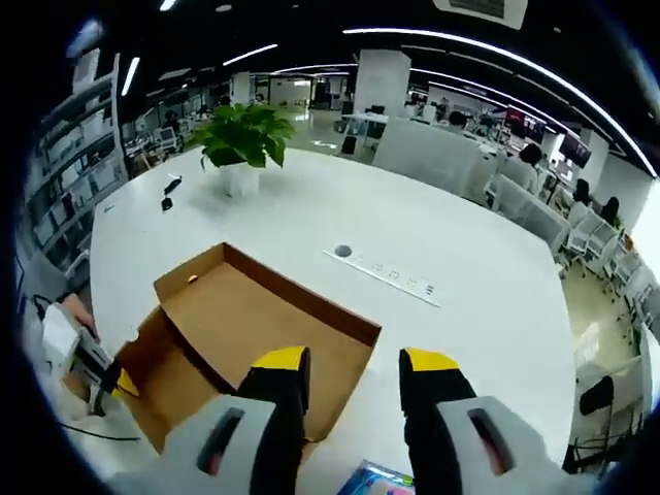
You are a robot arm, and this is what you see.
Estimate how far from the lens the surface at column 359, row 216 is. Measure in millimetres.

Looks like 625mm.

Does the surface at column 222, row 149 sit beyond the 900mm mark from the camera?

no

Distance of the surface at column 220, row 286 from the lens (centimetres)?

29.9cm or so.

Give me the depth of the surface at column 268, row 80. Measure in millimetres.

Roughly 4769mm.

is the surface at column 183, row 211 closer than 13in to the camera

no

